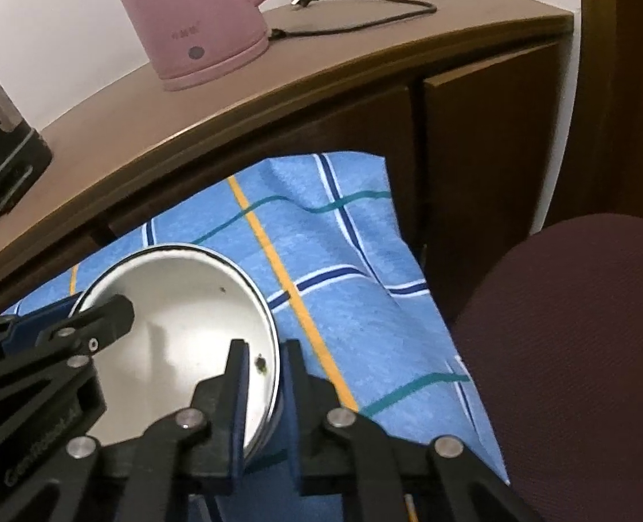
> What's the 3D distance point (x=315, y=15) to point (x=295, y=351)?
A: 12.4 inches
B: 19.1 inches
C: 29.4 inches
B
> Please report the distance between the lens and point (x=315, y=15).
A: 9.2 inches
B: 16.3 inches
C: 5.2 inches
B
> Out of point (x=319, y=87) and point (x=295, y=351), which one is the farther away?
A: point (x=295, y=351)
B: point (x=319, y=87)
B
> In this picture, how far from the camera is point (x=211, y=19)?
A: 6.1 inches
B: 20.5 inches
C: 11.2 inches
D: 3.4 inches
C
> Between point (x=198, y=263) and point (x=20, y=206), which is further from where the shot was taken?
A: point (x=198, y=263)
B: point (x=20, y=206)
B
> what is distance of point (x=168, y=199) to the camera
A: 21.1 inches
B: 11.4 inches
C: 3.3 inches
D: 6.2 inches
B
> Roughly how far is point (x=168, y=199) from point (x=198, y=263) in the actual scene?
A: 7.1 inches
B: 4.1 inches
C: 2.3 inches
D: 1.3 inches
A
